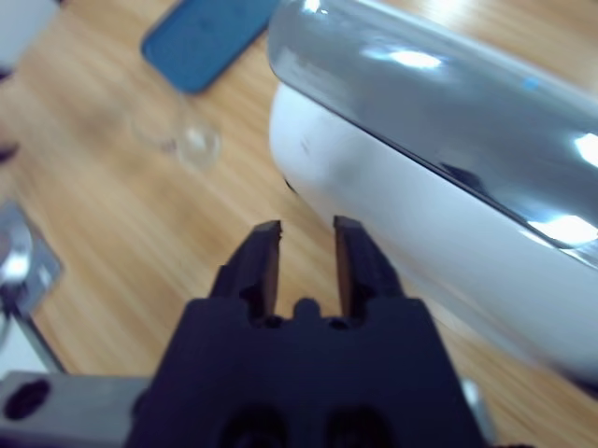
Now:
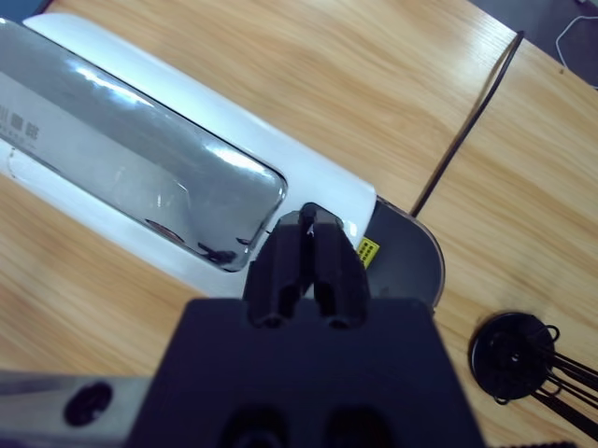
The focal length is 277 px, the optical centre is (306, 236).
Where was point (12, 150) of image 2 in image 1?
[325, 114]
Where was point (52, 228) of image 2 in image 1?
[218, 232]
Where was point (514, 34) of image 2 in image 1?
out of view
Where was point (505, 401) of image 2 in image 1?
out of view
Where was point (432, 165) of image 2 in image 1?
out of view
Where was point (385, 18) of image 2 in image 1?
[572, 58]
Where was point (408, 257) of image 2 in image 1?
out of view
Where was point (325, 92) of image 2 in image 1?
hidden
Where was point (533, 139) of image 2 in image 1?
out of view
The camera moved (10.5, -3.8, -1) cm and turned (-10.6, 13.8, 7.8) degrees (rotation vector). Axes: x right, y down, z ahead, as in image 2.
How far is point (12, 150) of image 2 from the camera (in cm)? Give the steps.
In image 1: (325, 114)
Lens distortion: too large to triangulate
Estimated depth ≈ 12.3 cm
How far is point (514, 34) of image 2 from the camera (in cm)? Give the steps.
In image 1: out of view, so can't triangulate
Estimated depth ≈ 33.9 cm
